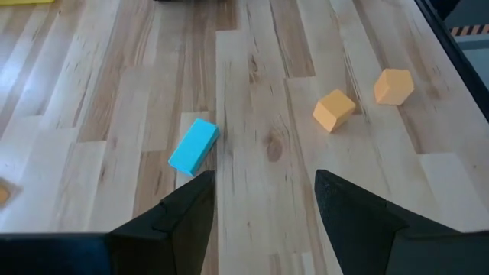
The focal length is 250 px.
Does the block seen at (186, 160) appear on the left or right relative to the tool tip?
left
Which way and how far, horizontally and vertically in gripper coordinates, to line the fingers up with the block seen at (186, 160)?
7.4 cm left, then 5.4 cm down
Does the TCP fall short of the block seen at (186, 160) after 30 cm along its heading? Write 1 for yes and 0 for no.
0
